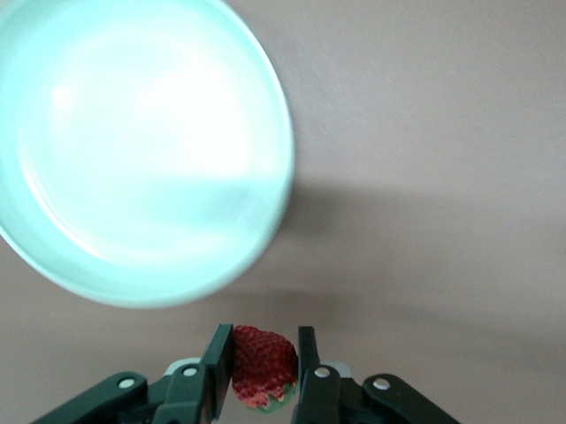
What's the camera's distance to the strawberry located at x=263, y=365 in millimeters?
Answer: 148
Find the real distance, not the image one, between the plate located at x=133, y=151 and the strawberry located at x=263, y=365. Use millimeters.
Answer: 153
What's the distance to pixel x=297, y=235 from the camera position in millimeters?
Answer: 231
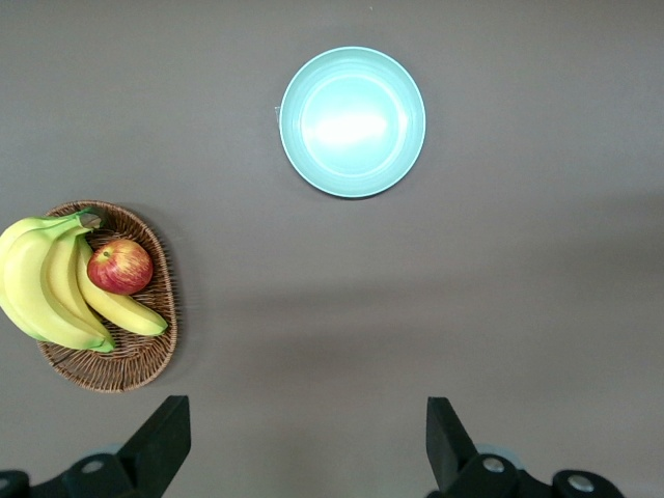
What's the camera's distance to the mint-green plate located at x=351, y=121 in millimeters?
Answer: 555
Find the real distance, not the image one, between pixel x=288, y=199 and the wicker basket located at x=135, y=364. Use millimeters.
Answer: 333
What's the distance to the wicker basket located at x=135, y=364 from the camera position in millimeters?
Answer: 591
